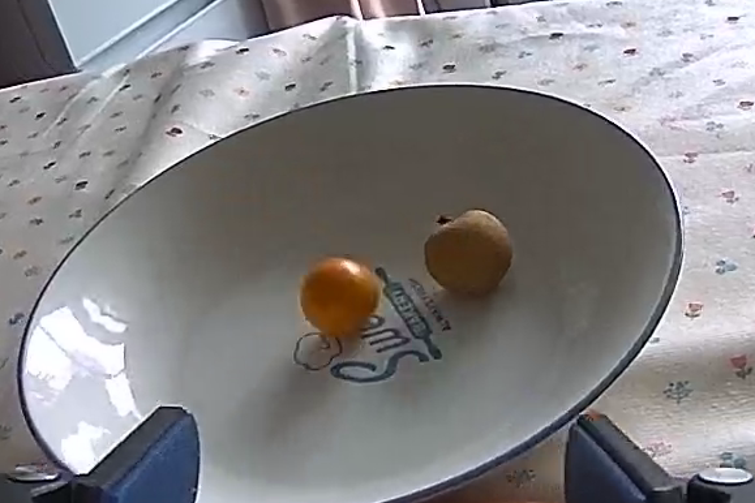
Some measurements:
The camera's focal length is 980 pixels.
Prompt: If a caption for this image read 'the brownish round fruit @ (467, 252) is on the left, the small orange fruit @ (338, 296) is on the right', would the caption contain an error?
Options: no | yes
Response: yes

Prompt: If you stood behind the camera looking the way it points, which hand would be on the side of the white plate @ (584, 183): right or left?
Options: left | right
Response: right

Prompt: Counting the small orange fruit @ (338, 296) and the brownish round fruit @ (467, 252), how many lie further left in the image than the brownish round fruit @ (467, 252): none or one?
Options: none | one
Response: one

